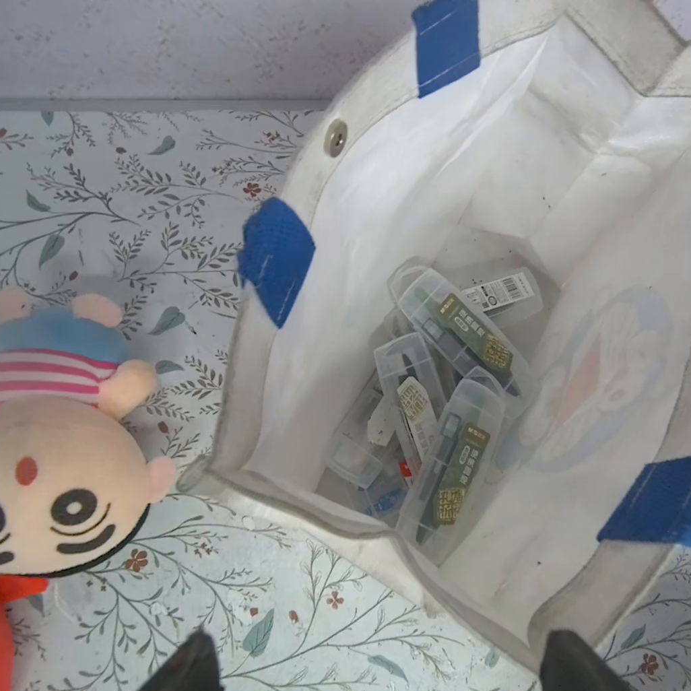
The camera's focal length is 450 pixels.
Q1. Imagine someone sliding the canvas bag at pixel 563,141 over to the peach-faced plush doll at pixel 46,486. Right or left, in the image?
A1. left

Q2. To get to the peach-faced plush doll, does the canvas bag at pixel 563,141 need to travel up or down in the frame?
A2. down

